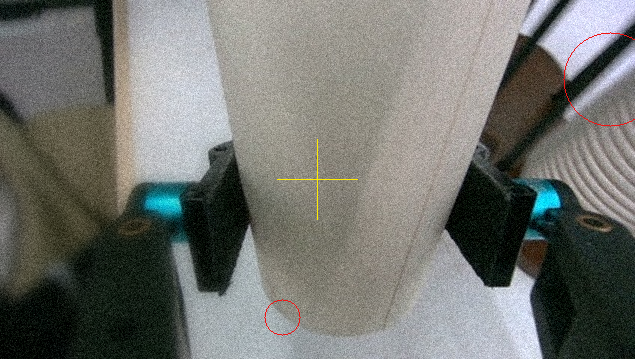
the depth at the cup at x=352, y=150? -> ~62 mm
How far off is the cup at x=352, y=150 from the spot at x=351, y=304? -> ~47 mm
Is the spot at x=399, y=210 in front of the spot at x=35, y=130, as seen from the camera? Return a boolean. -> true
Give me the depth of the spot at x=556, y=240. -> ~67 mm
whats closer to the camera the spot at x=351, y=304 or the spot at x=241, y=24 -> the spot at x=241, y=24
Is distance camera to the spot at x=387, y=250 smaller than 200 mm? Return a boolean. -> true
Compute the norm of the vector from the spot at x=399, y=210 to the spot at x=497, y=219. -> ~26 mm
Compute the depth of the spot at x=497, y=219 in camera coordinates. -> ~77 mm
